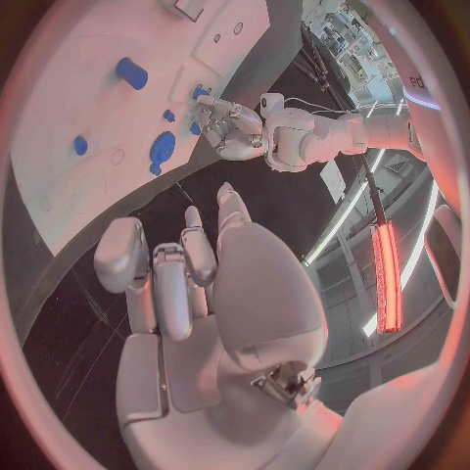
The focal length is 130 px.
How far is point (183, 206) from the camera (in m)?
0.999
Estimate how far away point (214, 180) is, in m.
0.970
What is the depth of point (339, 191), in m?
0.954
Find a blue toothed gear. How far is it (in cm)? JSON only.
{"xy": [162, 149], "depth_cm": 21.1}
